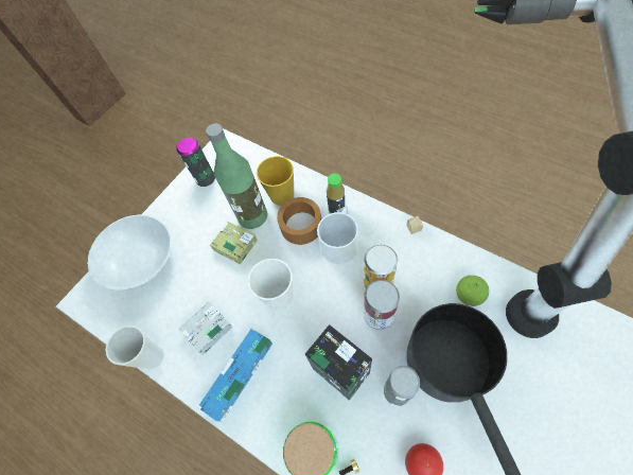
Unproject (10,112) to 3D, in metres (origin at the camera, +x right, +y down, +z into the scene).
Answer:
(-1.695, -0.689, 2.258)

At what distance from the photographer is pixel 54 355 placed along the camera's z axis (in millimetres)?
1568

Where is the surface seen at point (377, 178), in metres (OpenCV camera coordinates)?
(0.284, -0.271, 1.828)

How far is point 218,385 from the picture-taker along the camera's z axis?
77.2 cm

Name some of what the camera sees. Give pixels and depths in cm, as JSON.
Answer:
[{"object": "jar", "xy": [310, 452], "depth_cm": 63.3}, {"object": "can", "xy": [380, 264], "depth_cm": 77.1}, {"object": "box", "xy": [235, 375], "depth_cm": 77.8}, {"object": "bottle", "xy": [335, 194], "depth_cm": 89.0}]

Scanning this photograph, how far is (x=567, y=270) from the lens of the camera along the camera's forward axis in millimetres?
612

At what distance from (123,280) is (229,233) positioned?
265mm

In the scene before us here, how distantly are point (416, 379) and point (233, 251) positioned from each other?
488 mm

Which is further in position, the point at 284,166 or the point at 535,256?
the point at 535,256

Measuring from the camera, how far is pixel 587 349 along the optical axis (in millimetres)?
775

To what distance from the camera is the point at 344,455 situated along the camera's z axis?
728 mm

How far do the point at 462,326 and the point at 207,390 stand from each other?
0.540 m

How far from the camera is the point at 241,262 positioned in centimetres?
93.4

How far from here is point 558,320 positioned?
77.4cm

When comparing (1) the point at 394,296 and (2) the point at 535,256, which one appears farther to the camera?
(2) the point at 535,256

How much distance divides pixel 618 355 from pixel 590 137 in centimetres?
145.1

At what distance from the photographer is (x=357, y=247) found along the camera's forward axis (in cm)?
92.2
